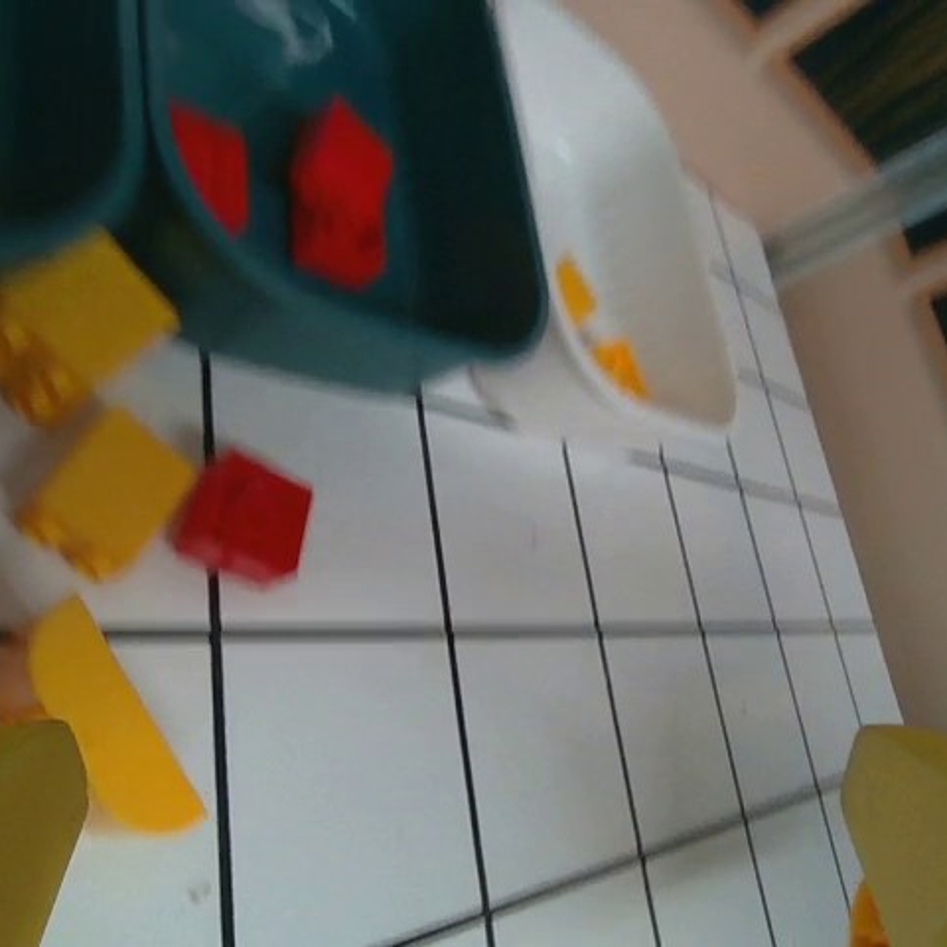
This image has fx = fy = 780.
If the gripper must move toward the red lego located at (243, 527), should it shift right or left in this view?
Left
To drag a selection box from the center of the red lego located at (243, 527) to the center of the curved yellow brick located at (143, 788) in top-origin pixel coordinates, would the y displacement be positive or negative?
Positive
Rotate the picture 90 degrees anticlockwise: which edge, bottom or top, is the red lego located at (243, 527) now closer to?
Bottom
